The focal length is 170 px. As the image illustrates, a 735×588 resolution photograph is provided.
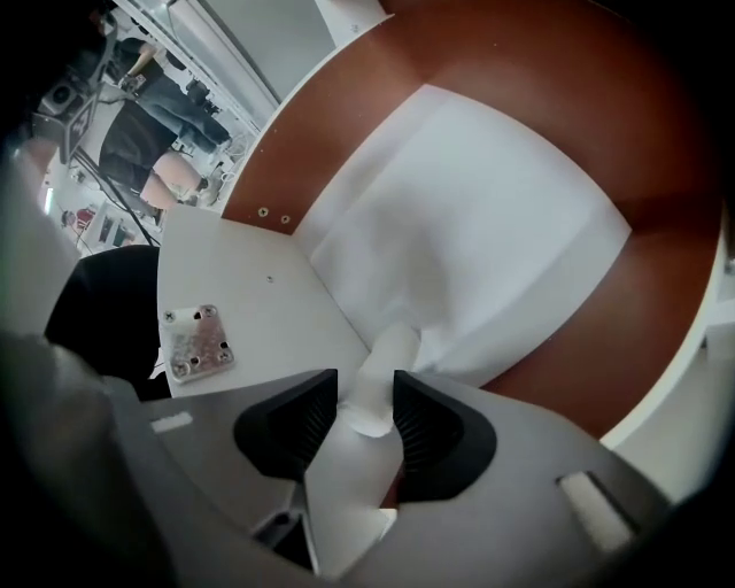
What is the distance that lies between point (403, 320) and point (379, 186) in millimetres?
137

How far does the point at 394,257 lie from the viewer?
160 millimetres

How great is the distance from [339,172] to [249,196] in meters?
0.11

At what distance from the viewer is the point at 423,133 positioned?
0.460ft

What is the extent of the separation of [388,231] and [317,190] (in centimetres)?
11.1

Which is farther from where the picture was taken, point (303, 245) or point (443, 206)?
point (303, 245)

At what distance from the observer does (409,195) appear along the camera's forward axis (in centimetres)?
15.1

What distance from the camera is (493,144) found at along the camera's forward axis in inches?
4.31

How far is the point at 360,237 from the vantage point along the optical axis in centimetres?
17.7

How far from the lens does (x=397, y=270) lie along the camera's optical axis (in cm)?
15.9

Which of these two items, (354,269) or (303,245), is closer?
(354,269)

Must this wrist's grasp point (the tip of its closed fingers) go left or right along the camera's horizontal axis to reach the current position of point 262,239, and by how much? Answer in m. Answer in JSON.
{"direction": "left", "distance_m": 0.110}

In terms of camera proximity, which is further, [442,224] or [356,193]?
[356,193]

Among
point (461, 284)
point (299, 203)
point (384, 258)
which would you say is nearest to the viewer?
point (461, 284)

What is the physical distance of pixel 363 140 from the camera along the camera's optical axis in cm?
17.1

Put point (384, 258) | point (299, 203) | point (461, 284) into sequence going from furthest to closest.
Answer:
point (299, 203) → point (384, 258) → point (461, 284)

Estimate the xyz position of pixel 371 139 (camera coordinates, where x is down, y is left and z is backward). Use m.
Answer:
(-0.173, -0.005, -0.167)

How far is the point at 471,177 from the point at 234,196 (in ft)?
0.73

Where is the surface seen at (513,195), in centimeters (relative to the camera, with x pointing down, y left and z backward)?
(-7.5, -12.0, -10.8)

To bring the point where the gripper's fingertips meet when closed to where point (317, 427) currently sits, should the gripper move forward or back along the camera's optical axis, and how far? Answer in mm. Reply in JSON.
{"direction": "back", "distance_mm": 35}

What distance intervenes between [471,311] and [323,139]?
0.715 ft

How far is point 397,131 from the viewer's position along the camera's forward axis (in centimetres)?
15.2

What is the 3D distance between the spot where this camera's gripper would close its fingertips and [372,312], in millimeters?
71

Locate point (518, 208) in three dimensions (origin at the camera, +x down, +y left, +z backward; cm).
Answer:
(-6.4, -12.2, -10.7)

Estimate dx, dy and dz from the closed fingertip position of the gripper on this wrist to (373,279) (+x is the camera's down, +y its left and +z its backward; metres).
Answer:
(-0.061, -0.014, -0.063)

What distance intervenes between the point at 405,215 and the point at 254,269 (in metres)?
0.14

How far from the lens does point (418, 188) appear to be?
0.480 feet
